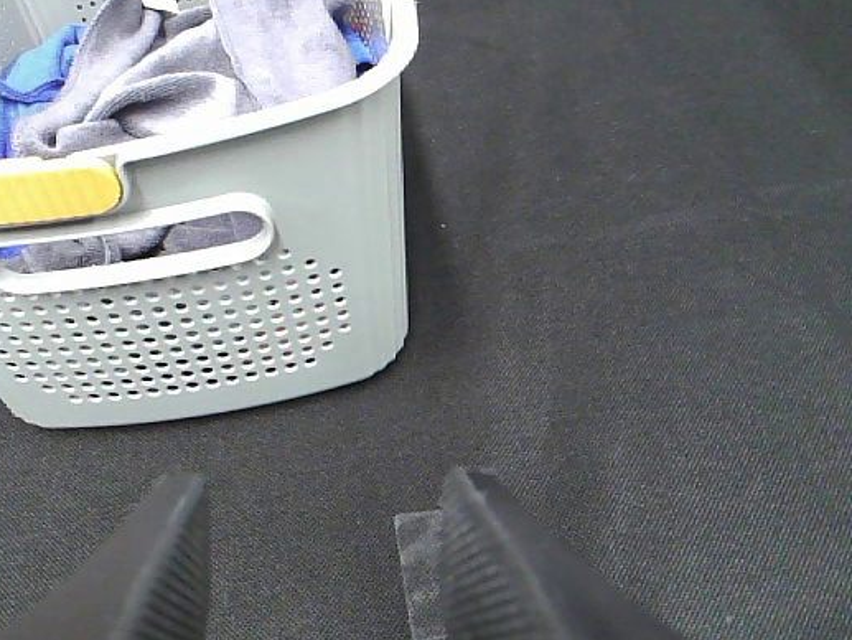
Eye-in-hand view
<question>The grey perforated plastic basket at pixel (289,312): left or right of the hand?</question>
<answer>left</answer>
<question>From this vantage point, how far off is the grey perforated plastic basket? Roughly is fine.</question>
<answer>38 centimetres</answer>
